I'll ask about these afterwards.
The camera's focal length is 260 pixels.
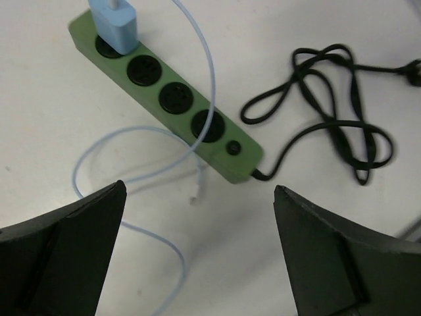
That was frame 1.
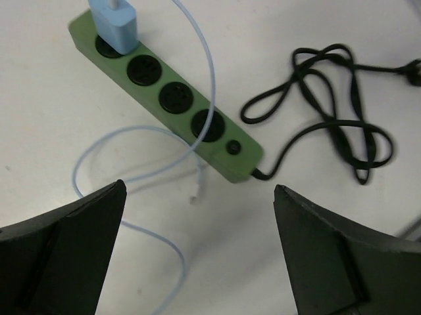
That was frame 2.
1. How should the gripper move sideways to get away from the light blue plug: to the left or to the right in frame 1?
right
